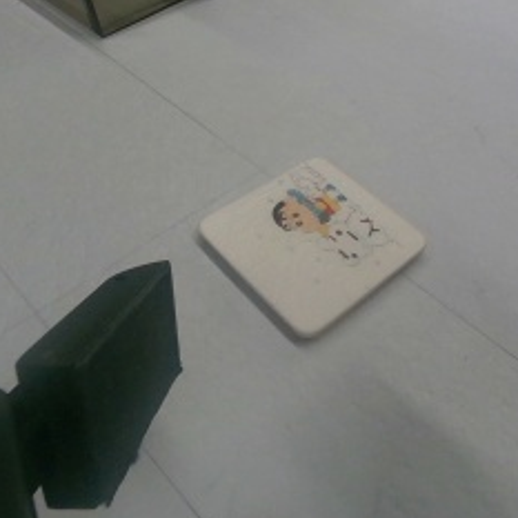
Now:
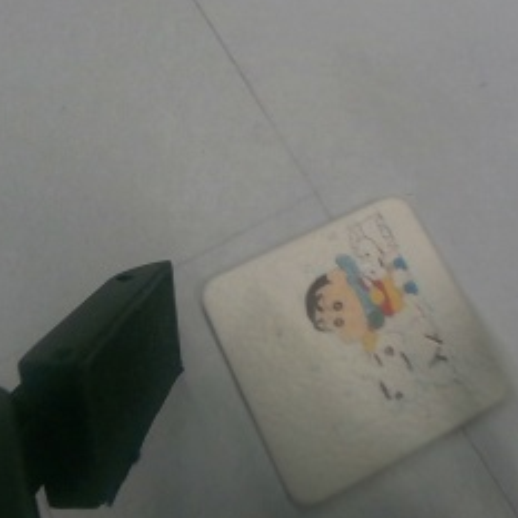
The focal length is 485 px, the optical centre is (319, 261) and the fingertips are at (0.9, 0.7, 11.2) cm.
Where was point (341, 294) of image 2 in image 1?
[296, 209]
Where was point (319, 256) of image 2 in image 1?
[275, 193]
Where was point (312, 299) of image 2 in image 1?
[277, 214]
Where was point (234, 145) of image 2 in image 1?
[199, 155]
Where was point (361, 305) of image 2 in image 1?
[311, 212]
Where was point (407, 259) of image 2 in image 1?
[334, 184]
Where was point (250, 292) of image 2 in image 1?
[232, 218]
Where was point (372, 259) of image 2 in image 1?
[311, 188]
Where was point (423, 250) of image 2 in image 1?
[343, 178]
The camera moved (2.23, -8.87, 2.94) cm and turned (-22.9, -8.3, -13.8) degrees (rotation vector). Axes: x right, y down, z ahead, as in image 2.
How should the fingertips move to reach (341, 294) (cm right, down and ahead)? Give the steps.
In image 1: (296, 209)
Lens distortion: small
Without the rotation = (296, 209) rotated by (22.9, 8.3, 13.8) degrees = (409, -3)
Disparity in y = -3 - 294 = -297 px
Pixels from centre = -3 - 261 = -264 px
Depth = (focal length · move down - pixels from centre · move ahead) / disparity = (485 · (-8.87) - (-264) · 2.94) / (-297) = (-4301.95 - (-776.16)) / (-297) = -3525.79 / (-297) = 11.9 cm
Right of the camera = (x - centre x) · depth / focal length = (341 - 319) · 11.9 / 485 = 0.5 cm
Down from the camera = (y - centre y) · depth / focal length = (294 - 261) · 11.9 / 485 = 0.8 cm
Offset = (right, down, depth) - fingertips = (0.5, 0.8, 11.9) - (0.9, 0.7, 11.2) = (-0.4, 0.1, 0.7) cm
Between the fingers? maybe
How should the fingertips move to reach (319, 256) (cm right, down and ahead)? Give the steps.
In image 1: (275, 193)
Lens distortion: small
Without the rotation = (275, 193) rotated by (22.9, 8.3, 13.8) degrees = (391, -29)
Disparity in y = -29 - 256 = -285 px
Pixels from centre = -29 - 261 = -290 px
Depth = (focal length · move down - pixels from centre · move ahead) / disparity = (485 · (-8.87) - (-290) · 2.94) / (-285) = (-4301.95 - (-852.6)) / (-285) = -3449.35 / (-285) = 12.1 cm
Right of the camera = (x - centre x) · depth / focal length = (319 - 319) · 12.1 / 485 = 0.0 cm
Down from the camera = (y - centre y) · depth / focal length = (256 - 261) · 12.1 / 485 = -0.1 cm
Offset = (right, down, depth) - fingertips = (0.0, -0.1, 12.1) - (0.9, 0.7, 11.2) = (-0.9, -0.8, 0.9) cm
Between the fingers? maybe
